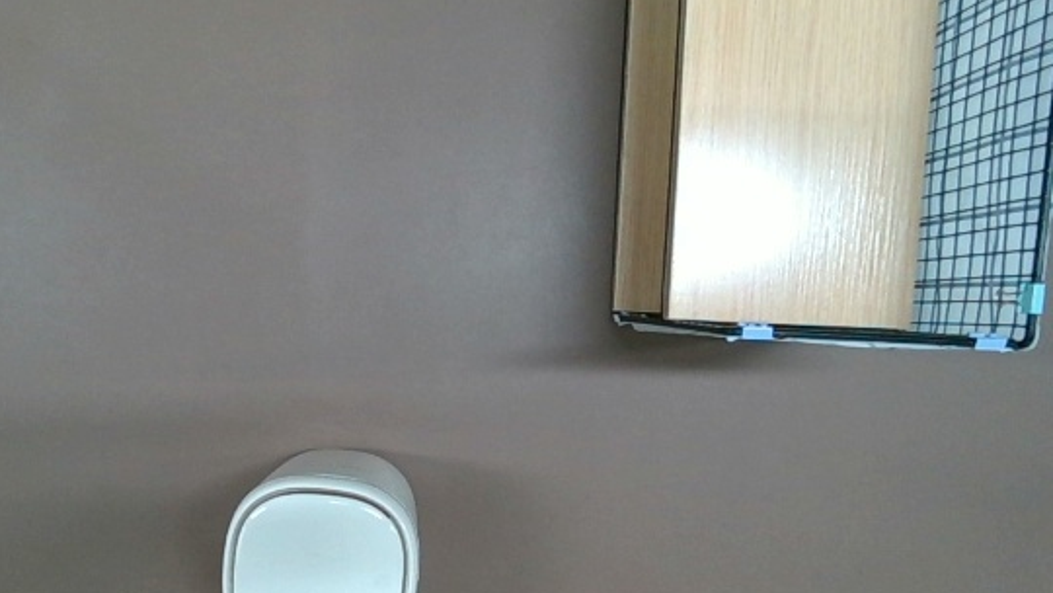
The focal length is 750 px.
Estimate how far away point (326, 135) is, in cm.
62.8
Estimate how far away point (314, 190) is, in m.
0.631
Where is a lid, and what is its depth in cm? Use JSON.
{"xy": [318, 558], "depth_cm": 51.3}
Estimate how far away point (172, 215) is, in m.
0.633
